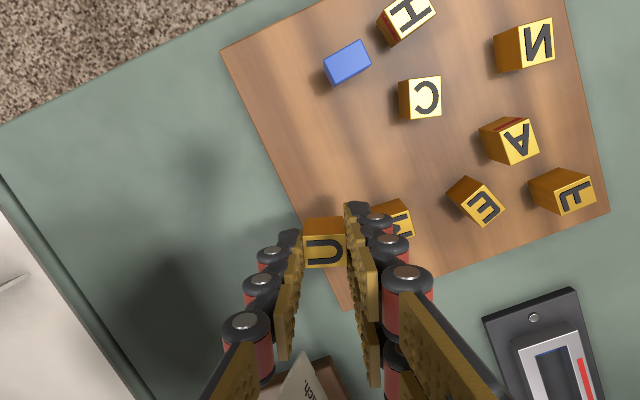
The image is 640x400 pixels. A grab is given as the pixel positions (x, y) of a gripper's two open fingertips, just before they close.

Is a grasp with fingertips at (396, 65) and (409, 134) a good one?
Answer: Yes

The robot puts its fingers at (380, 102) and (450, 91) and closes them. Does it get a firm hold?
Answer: Yes

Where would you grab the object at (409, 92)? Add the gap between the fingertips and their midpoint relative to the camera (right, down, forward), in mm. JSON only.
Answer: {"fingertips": [[381, 102], [449, 93]], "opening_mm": 41, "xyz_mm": [58, -62, 210]}

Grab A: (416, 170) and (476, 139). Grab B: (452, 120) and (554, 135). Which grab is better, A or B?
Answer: B

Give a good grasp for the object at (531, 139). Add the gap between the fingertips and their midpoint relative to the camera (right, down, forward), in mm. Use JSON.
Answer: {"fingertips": [[469, 153], [533, 123]], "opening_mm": 41, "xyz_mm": [114, -39, 216]}

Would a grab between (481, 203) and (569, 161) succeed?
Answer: No

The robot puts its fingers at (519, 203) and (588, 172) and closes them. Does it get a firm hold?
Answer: Yes

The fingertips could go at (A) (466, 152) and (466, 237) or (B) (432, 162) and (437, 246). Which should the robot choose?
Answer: A

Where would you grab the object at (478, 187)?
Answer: [[445, 218], [494, 174]]

